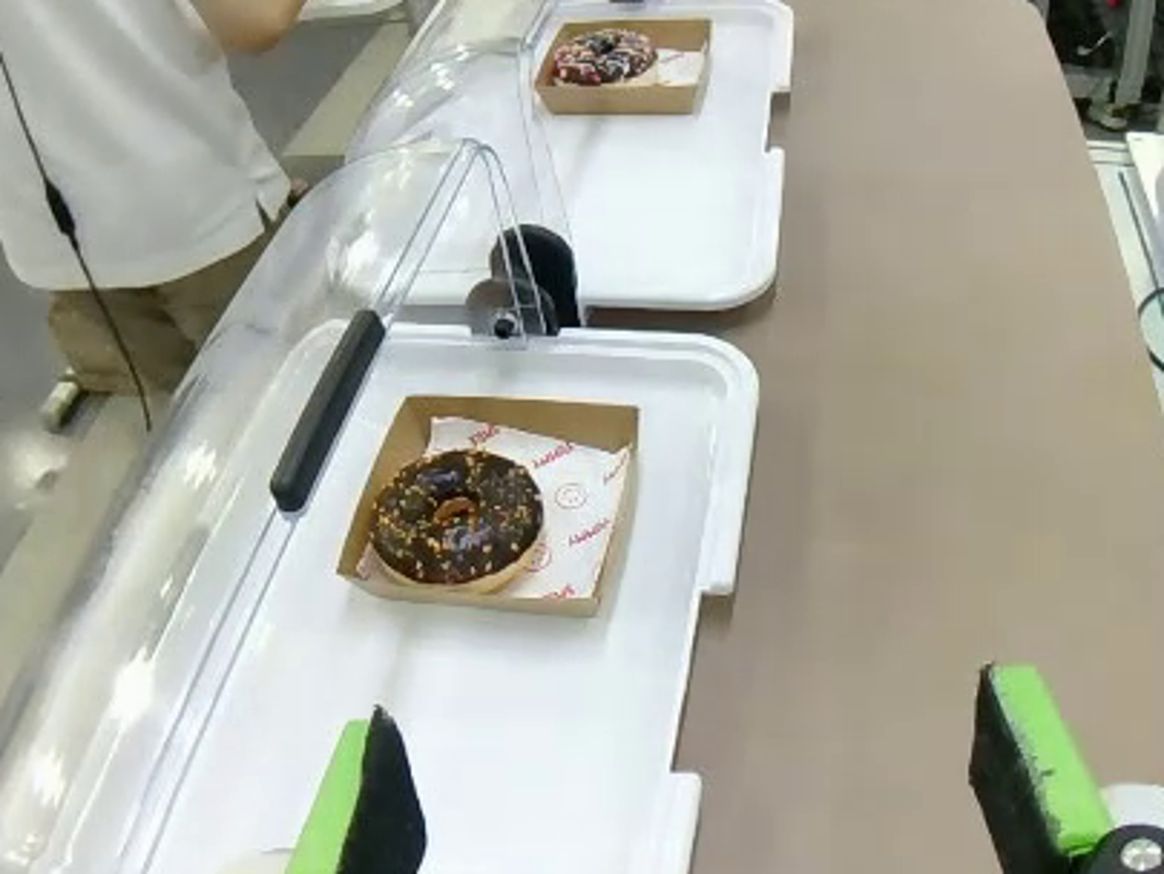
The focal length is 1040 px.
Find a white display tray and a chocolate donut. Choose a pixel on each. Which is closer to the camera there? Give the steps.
White display tray: pixel (538, 720), depth ≈ 48.0 cm
Chocolate donut: pixel (458, 524), depth ≈ 54.5 cm
Comparison: 48.0 < 54.5
Closer to the camera: white display tray
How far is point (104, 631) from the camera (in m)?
0.361
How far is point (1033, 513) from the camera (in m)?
0.544
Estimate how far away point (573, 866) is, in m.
0.428
